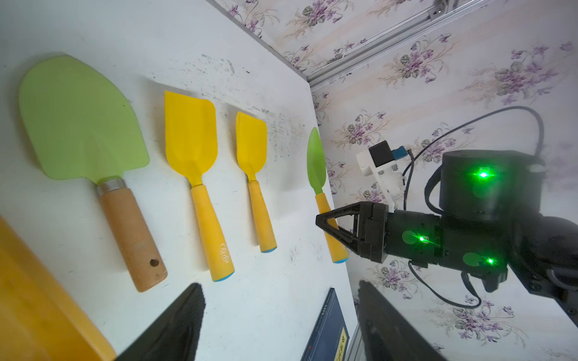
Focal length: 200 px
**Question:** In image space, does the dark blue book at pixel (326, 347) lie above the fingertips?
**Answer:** no

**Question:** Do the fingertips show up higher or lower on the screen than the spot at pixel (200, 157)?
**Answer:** lower

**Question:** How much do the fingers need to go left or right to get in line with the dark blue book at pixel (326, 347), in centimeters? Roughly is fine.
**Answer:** 8 centimeters to the right

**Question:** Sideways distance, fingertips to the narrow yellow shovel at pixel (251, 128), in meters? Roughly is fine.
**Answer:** 0.05 meters to the left

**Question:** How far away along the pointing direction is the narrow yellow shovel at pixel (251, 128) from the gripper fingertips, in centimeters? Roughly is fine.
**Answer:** 26 centimeters

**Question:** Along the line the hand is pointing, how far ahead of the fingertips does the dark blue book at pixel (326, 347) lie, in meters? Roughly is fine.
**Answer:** 0.16 meters

